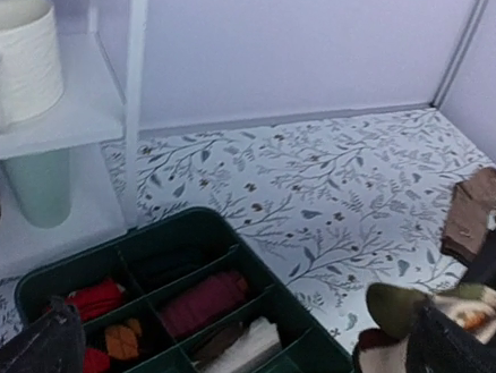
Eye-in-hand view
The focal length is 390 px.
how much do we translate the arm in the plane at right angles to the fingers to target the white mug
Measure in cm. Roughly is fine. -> left 18; up 5
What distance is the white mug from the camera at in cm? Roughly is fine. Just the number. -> 24
